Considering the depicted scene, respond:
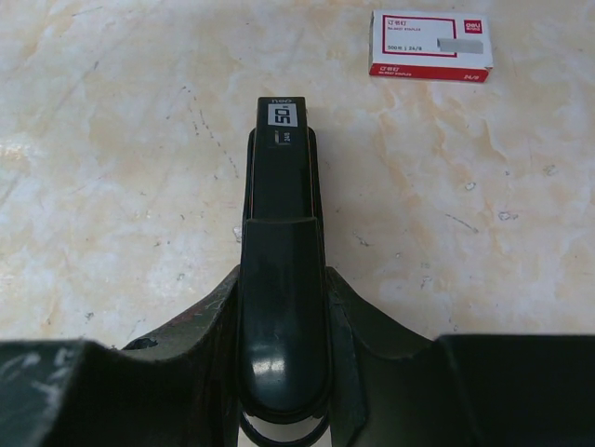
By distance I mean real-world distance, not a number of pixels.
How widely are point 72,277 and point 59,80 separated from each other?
0.405 ft

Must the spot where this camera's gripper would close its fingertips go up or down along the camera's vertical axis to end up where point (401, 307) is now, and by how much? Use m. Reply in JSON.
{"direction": "down", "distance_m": 0.022}

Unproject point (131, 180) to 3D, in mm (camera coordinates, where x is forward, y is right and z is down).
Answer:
(207, -94, -26)

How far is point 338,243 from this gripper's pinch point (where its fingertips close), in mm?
55

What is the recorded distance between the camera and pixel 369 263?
19.4cm

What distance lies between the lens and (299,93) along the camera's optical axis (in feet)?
0.710

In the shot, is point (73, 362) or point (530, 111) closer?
point (73, 362)

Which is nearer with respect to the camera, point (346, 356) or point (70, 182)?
point (346, 356)

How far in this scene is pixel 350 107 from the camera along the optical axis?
8.42 inches

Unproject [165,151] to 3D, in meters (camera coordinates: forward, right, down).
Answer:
(0.210, -0.076, -0.043)

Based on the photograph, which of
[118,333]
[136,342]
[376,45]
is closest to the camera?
[136,342]

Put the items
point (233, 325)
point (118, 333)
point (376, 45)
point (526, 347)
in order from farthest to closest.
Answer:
1. point (376, 45)
2. point (118, 333)
3. point (233, 325)
4. point (526, 347)

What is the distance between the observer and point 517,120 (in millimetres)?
210

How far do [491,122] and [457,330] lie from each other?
0.394ft

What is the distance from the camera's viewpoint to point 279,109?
16.7 centimetres

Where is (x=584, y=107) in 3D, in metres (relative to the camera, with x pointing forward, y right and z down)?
(0.211, 0.168, -0.070)

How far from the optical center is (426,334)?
0.185 meters

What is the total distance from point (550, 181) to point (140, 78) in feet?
0.811

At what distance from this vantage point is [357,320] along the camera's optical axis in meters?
0.091

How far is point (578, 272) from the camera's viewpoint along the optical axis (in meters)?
0.191

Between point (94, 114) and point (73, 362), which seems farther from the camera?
point (94, 114)

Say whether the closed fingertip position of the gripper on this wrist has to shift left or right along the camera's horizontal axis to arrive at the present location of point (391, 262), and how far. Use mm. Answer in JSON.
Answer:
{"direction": "right", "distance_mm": 54}

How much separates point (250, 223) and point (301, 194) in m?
0.023

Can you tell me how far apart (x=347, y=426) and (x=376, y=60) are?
18.8 centimetres

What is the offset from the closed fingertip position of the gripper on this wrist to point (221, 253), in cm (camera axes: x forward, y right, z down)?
(4.7, -3.7, -0.6)

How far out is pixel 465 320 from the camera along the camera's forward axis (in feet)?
0.612

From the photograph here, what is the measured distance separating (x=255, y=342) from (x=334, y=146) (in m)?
0.134
